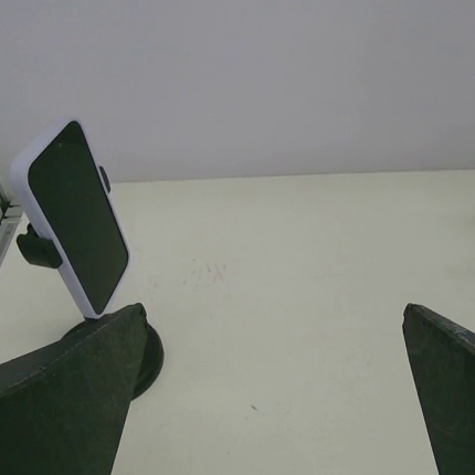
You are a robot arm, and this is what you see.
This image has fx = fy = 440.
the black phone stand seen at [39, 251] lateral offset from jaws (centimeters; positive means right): -15.9
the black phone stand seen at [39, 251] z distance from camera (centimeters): 28.9
